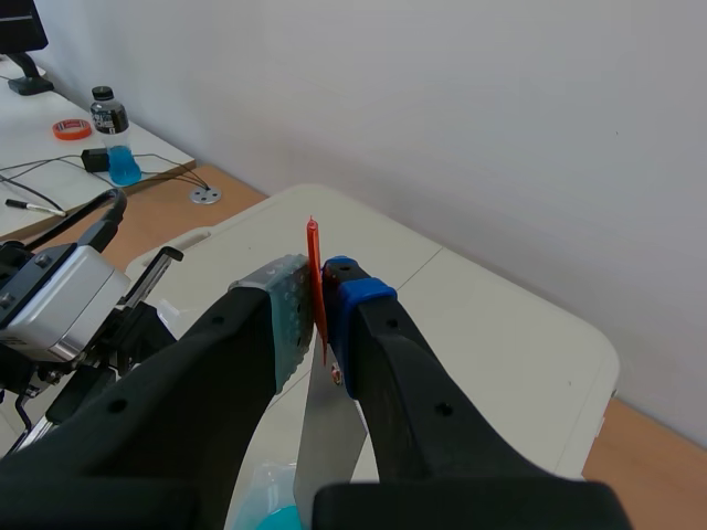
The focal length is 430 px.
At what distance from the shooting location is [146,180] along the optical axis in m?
1.06

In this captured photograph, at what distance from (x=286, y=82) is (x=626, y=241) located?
2.193 feet

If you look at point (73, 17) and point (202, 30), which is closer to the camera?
point (202, 30)

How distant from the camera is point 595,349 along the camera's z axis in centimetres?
54.0

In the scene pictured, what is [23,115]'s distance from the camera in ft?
4.05

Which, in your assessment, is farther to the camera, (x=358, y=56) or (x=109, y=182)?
(x=109, y=182)

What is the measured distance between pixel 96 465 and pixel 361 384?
0.06m

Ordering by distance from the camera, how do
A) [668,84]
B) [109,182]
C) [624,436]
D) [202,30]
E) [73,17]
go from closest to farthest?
[668,84] → [624,436] → [202,30] → [109,182] → [73,17]

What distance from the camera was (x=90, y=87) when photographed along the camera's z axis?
134.3cm

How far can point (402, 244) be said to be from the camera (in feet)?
2.14

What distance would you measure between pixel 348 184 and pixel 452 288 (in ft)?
1.28

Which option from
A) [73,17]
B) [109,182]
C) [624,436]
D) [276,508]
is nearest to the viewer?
[276,508]

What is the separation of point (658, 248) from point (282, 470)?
0.58 metres

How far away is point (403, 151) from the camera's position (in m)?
0.78

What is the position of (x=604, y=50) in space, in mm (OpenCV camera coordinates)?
(301, -261, 524)

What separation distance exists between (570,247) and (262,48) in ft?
2.24

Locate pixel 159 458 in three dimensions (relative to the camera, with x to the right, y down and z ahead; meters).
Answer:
(-0.030, 0.030, 0.064)

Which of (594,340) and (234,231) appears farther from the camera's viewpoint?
(234,231)

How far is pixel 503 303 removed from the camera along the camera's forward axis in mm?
583

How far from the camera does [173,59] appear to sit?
40.41 inches

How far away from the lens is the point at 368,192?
876 mm

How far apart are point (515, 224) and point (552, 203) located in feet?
0.24

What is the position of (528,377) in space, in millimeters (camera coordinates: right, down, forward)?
(196, 133, 500)
